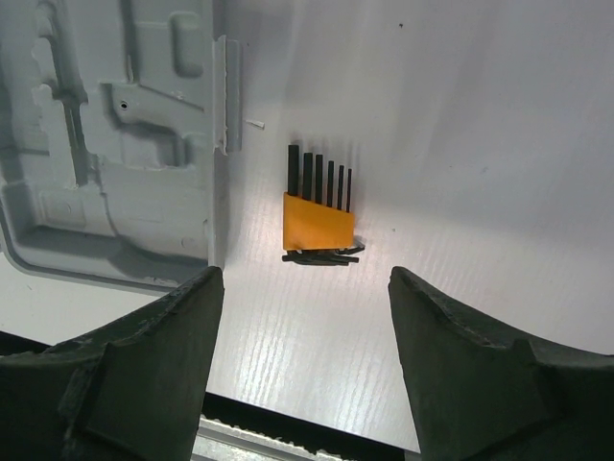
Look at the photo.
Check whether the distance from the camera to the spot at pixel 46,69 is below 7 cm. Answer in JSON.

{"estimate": false}

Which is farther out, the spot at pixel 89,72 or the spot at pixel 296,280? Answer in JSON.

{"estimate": "spot at pixel 296,280"}

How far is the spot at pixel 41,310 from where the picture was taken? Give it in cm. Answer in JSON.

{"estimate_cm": 24.5}

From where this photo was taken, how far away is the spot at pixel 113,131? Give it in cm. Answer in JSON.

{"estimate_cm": 17.1}

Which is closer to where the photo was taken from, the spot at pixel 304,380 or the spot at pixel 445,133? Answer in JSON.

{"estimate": "spot at pixel 445,133"}

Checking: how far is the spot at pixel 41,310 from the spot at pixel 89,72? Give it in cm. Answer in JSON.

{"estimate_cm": 16.9}

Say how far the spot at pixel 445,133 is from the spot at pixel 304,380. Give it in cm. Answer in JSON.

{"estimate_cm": 16.3}

